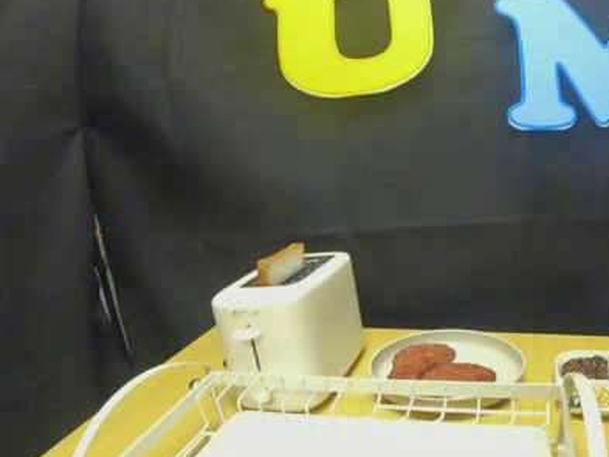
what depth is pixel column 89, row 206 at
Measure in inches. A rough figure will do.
Roughly 39 in.
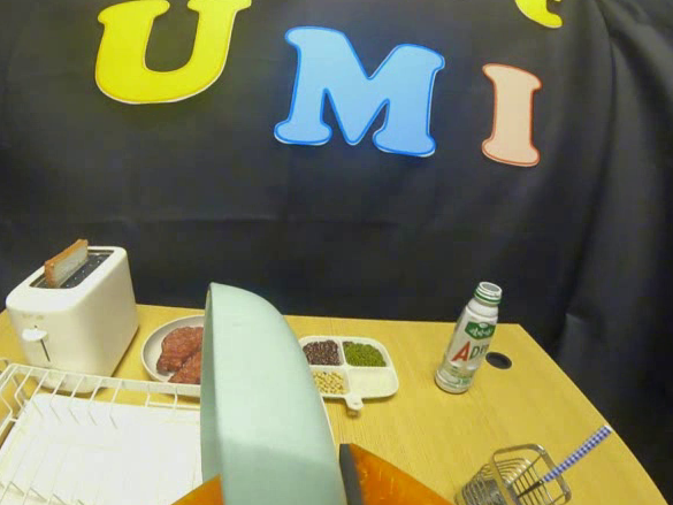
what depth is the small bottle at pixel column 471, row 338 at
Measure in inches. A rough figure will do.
Roughly 19 in.
